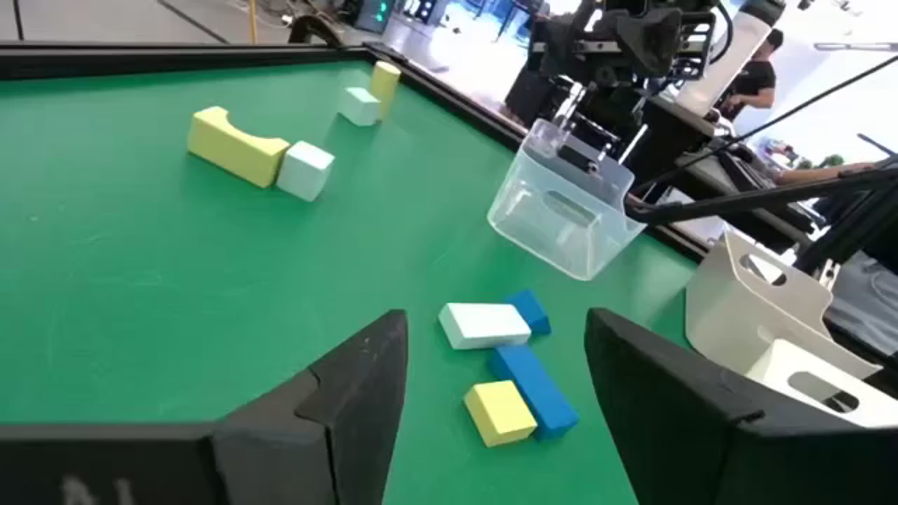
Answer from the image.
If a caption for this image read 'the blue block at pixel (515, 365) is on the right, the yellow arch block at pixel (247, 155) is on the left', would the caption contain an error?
No.
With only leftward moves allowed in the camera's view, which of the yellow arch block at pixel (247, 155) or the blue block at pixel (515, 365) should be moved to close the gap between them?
The blue block.
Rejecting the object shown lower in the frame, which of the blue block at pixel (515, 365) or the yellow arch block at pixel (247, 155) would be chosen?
The yellow arch block.
